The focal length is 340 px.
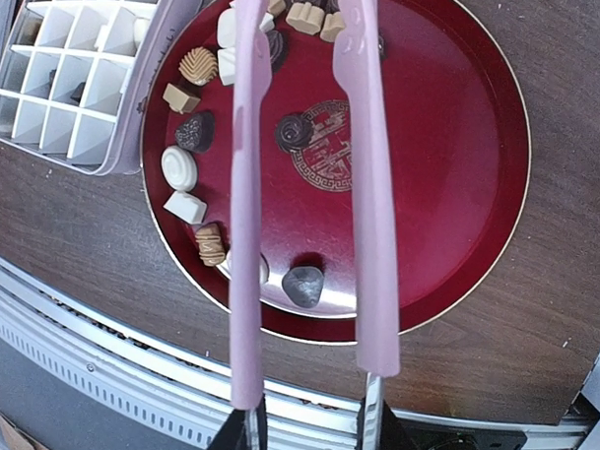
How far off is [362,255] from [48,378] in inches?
18.35

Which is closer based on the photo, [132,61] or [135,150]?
[132,61]

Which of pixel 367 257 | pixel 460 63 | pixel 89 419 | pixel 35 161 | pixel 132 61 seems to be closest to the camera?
pixel 367 257

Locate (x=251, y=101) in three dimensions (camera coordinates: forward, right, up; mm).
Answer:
(82, -12, 32)

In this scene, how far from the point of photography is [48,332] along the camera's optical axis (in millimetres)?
308

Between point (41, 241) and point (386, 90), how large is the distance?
1.232 feet

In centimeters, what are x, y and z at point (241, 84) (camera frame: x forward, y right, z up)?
(8.1, -1.5, 3.7)

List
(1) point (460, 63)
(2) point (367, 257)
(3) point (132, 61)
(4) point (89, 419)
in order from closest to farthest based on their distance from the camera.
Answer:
(2) point (367, 257), (3) point (132, 61), (1) point (460, 63), (4) point (89, 419)

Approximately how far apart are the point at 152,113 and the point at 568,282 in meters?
0.401

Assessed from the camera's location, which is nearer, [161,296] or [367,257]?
[367,257]

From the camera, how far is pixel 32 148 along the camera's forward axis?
0.753ft

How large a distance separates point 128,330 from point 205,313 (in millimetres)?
94

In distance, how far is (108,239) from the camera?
28.2 cm

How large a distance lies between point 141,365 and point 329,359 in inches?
7.72

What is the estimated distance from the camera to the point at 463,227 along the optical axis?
0.810 ft

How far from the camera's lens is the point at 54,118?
224 mm

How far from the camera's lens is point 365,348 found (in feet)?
0.236

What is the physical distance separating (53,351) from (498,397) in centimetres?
50.7

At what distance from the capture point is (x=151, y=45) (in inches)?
8.05

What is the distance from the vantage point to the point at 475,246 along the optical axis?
0.808 ft

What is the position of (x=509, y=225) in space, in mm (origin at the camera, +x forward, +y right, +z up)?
(221, 160, -1)

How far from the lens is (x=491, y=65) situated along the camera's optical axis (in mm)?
214

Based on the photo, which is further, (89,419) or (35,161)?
(89,419)
